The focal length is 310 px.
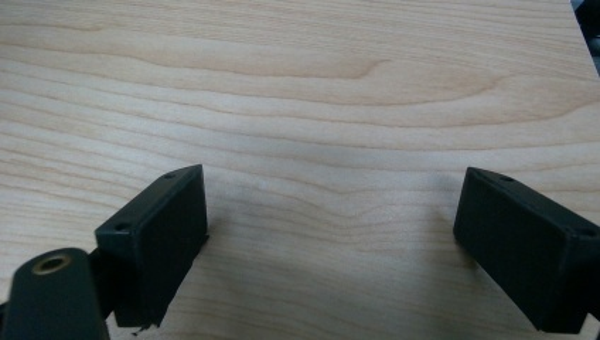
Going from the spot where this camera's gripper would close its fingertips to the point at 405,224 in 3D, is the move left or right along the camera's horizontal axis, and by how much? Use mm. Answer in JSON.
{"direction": "right", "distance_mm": 27}

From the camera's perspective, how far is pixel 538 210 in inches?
2.52

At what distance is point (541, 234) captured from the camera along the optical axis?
0.206ft

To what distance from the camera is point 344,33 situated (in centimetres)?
14.4

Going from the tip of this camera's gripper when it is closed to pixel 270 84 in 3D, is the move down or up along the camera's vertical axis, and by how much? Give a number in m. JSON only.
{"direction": "up", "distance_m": 0.043}

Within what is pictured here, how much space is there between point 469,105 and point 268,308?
0.108 meters

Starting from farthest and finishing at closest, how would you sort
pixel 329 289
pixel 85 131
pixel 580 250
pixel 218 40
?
pixel 218 40
pixel 85 131
pixel 329 289
pixel 580 250

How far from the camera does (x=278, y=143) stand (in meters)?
0.117

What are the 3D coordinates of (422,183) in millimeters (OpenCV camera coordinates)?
(44, 5, 109)

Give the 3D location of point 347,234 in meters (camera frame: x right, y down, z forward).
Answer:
(0.016, 0.021, 0.102)

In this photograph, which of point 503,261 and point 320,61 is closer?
point 503,261

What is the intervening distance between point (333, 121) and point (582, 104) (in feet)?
0.334

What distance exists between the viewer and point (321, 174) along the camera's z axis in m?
0.111

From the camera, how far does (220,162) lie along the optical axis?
0.114 meters

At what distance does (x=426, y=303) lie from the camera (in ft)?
0.302

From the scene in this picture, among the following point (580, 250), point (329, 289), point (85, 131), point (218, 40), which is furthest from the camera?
point (218, 40)

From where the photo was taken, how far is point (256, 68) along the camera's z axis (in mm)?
135

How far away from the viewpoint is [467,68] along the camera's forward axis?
13.3 centimetres

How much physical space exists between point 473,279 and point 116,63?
165 millimetres

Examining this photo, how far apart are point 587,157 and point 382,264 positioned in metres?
0.089

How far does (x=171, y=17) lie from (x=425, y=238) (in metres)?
0.152

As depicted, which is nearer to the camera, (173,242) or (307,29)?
(173,242)

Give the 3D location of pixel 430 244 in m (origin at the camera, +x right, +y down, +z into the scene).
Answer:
(0.043, 0.024, 0.100)

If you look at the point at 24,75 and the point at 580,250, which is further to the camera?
the point at 24,75

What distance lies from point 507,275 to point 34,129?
0.549ft

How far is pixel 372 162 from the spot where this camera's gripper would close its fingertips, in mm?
20

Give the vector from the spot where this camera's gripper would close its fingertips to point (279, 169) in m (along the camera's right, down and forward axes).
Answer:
(-0.016, -0.007, 0.000)
